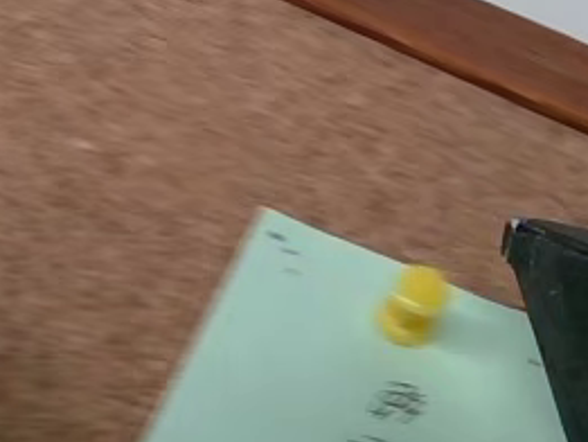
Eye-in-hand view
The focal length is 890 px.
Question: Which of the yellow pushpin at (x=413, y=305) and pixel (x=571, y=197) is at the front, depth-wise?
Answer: Pretty sure it's the yellow pushpin at (x=413, y=305).

